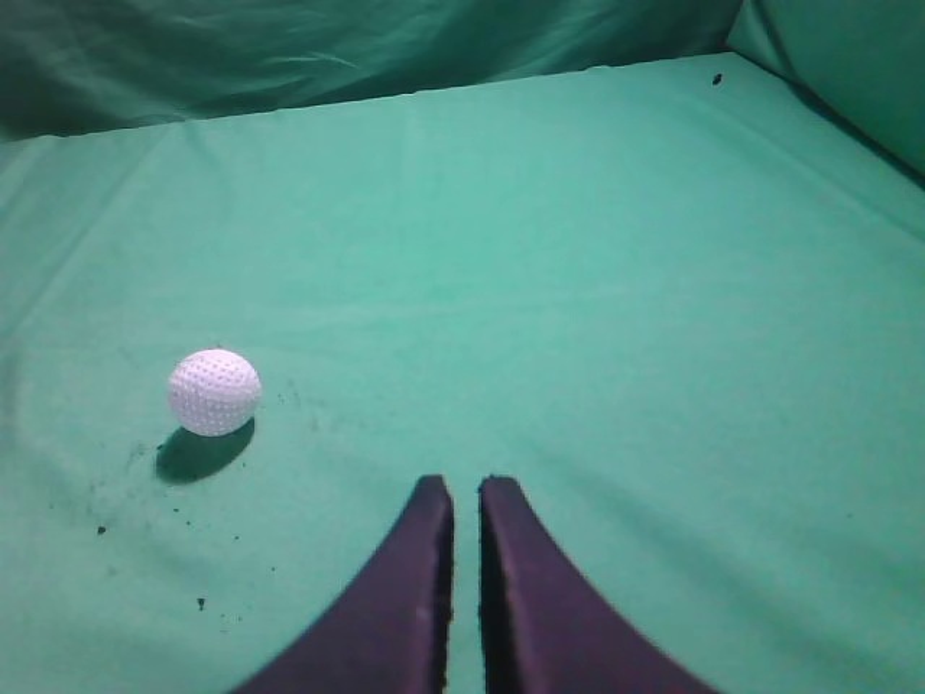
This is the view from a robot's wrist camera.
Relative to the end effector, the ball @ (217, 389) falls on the left.
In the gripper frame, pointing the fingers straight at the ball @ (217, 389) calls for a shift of 97 millimetres to the left and 74 millimetres down.
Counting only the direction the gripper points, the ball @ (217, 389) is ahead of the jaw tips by 158 millimetres.
